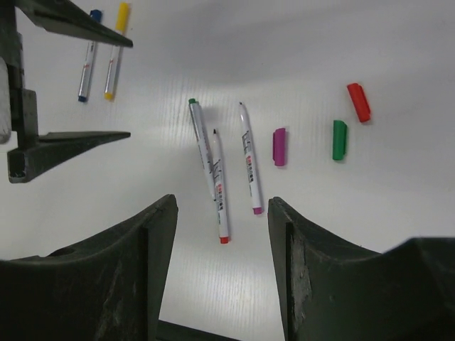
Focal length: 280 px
### To bring the yellow cap at pixel x=121, y=15 toward the magenta cap at pixel x=280, y=133, should the gripper drag it rightward in the image? Format: JSON
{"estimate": "yes"}

### Measuring each object's horizontal distance from the right edge of the image, which is farther, the magenta cap at pixel x=280, y=133 or the yellow cap at pixel x=121, y=15? Format: JSON
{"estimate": "the yellow cap"}

